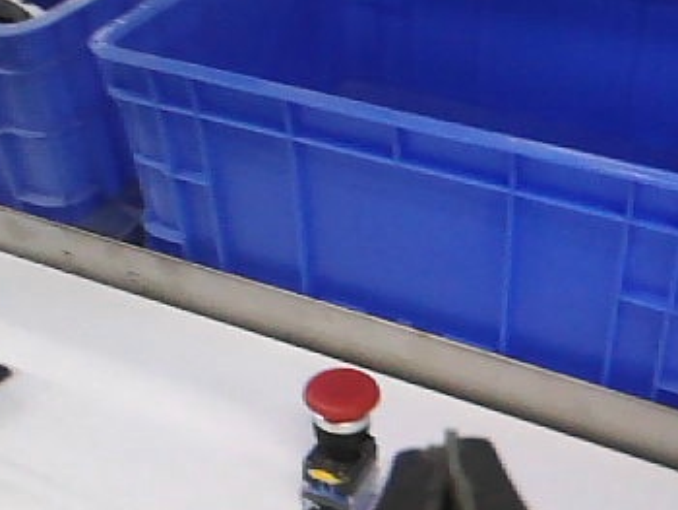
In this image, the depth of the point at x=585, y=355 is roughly 21.6 in.
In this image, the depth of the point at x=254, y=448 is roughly 21.5 in.
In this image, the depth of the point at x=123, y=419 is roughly 22.4 in.
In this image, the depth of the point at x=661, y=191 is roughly 18.2 in.
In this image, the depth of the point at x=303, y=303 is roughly 24.5 in.
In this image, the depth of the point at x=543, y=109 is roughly 31.3 in.
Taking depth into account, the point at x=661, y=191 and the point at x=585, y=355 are 5.0 in apart.
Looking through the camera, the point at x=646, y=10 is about 28.1 in away.
